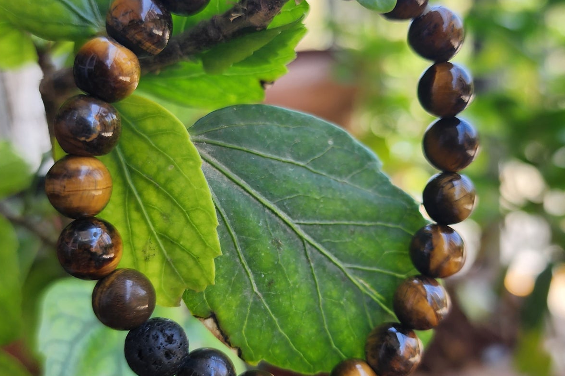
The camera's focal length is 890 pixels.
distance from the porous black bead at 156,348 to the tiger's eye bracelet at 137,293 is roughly 0.008 m
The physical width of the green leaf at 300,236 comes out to 0.034 m.
